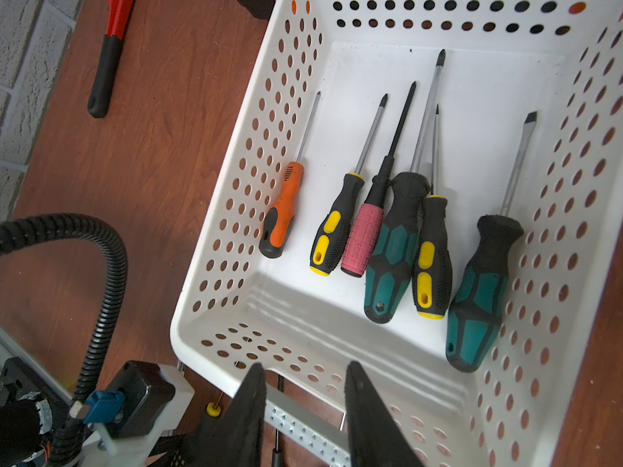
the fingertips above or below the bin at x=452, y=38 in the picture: Below
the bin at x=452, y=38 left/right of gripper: Right
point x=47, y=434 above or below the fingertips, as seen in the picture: Below
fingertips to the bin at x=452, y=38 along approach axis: 19.1 centimeters
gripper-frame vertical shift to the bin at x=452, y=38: 12.1 centimeters up
